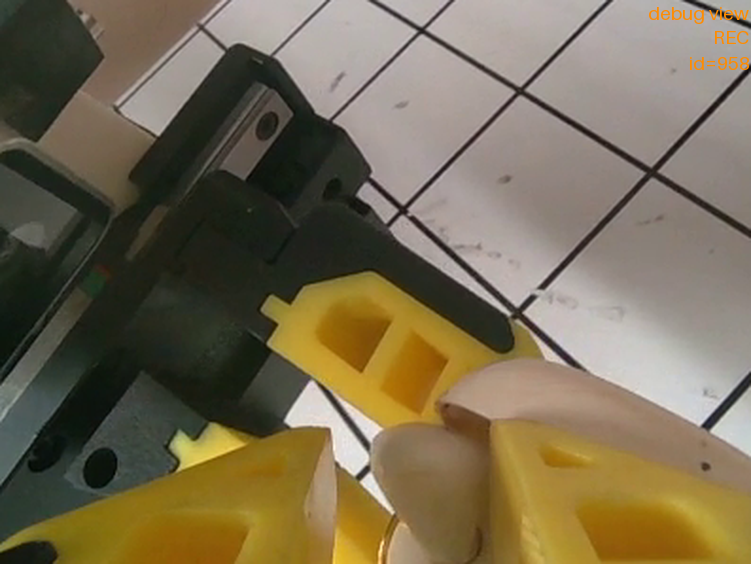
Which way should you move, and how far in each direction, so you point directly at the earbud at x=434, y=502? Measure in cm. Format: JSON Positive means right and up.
{"right_cm": 0.3, "up_cm": -0.7}
